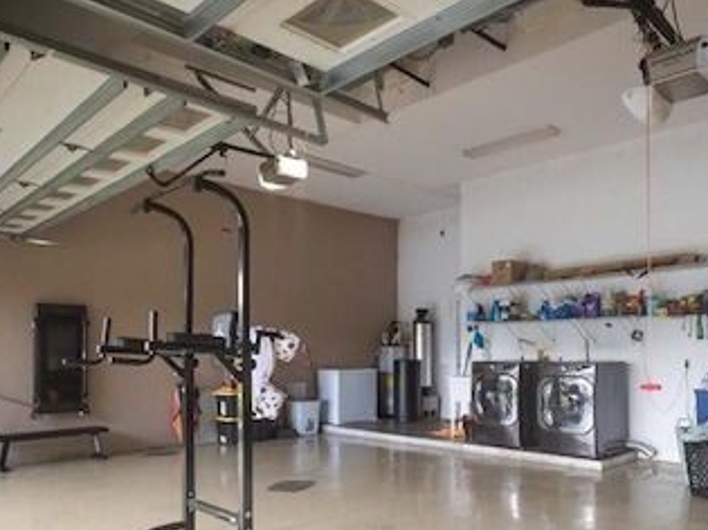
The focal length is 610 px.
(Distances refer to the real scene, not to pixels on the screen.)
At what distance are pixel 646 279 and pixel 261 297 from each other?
5.06 m

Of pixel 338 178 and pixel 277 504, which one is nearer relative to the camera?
pixel 277 504

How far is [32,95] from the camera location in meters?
3.31

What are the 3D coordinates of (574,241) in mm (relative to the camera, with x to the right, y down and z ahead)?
(2535, -261, 6667)

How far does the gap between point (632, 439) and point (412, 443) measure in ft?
8.38

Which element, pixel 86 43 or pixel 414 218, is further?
pixel 414 218

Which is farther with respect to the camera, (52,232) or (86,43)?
(52,232)

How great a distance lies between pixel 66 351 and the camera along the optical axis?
24.3 feet

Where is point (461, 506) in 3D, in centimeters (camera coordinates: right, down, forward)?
(81, 181, 428)

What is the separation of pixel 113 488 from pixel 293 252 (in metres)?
4.35

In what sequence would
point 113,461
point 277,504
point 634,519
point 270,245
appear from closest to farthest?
point 634,519 < point 277,504 < point 113,461 < point 270,245

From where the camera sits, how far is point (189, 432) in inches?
119

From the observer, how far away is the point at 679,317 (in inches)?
218

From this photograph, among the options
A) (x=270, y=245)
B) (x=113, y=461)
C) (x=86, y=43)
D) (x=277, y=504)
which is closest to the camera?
(x=86, y=43)

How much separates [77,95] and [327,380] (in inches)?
240

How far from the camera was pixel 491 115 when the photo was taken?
569cm

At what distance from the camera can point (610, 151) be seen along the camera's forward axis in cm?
643

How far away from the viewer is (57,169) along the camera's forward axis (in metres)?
4.56

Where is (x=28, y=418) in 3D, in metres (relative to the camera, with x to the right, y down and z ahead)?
(-3.43, 1.72, 7.09)

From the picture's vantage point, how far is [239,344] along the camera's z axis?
2.88 metres

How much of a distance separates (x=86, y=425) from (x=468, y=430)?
434 centimetres

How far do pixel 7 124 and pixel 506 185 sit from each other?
5337 millimetres

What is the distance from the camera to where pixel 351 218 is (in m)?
9.82
